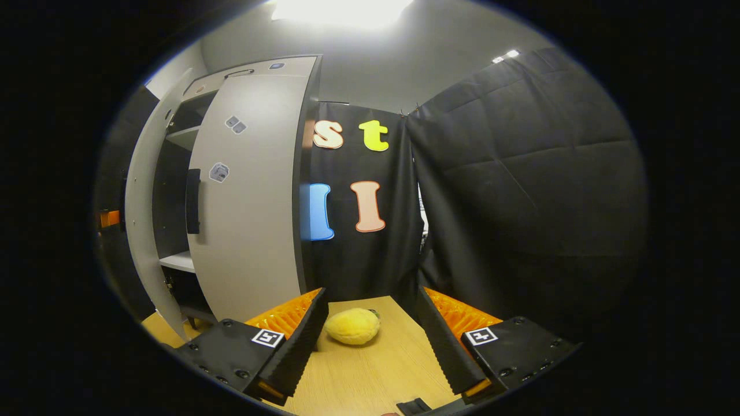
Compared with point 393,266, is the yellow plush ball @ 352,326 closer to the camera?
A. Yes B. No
A. Yes
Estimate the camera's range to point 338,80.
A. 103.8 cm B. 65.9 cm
A. 103.8 cm
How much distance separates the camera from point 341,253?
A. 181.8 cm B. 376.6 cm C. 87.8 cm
C. 87.8 cm
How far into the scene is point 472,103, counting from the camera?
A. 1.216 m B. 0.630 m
B. 0.630 m
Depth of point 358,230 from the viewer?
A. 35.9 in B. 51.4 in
A. 35.9 in
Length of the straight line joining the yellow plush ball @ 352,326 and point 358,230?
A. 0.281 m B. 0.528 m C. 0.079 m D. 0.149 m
B. 0.528 m
